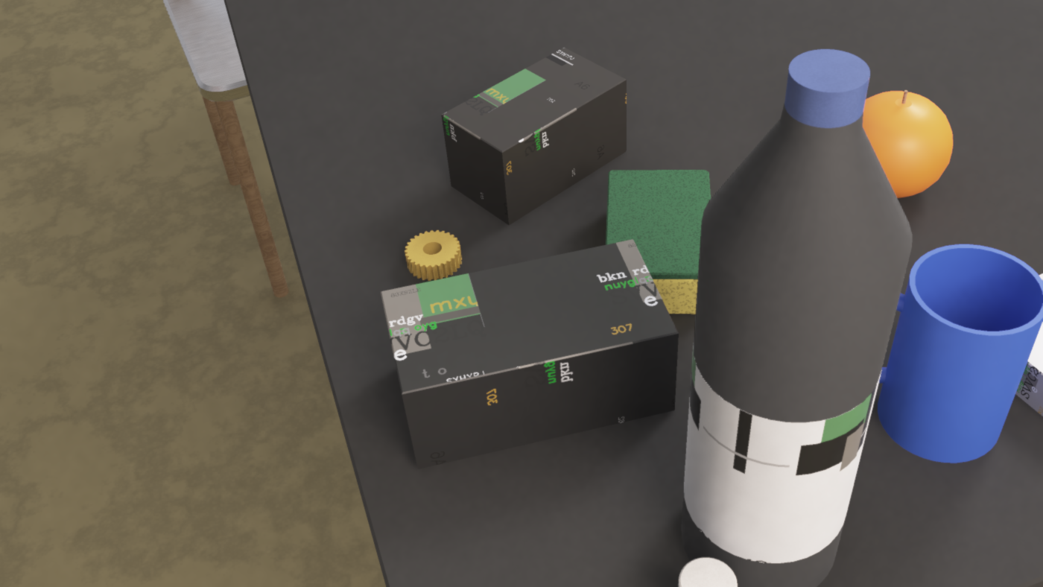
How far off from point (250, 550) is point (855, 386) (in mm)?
1319

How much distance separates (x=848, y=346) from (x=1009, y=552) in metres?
0.238

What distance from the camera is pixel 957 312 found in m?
0.663

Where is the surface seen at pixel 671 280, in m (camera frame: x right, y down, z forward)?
(0.102, -0.009, 0.737)

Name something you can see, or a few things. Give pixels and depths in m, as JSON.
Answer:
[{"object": "box", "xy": [536, 134], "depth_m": 0.807}, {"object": "gear", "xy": [433, 255], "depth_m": 0.800}]

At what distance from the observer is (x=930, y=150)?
2.569 feet

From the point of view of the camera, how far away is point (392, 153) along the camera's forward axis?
918mm

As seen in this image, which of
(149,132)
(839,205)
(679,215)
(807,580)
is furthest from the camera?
(149,132)

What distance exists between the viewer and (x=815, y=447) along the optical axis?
1.645 ft

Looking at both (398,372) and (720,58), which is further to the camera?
(720,58)

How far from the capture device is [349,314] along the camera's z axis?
0.780 meters

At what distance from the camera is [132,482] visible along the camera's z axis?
173.5cm

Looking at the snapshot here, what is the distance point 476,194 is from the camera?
85.3cm

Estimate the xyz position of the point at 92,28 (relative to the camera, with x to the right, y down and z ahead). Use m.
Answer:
(-1.106, -0.683, 2.803)

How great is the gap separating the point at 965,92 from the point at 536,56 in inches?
14.90

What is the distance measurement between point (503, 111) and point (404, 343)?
24.8 centimetres

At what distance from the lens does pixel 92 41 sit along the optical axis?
108.51 inches

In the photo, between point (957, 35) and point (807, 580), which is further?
point (957, 35)
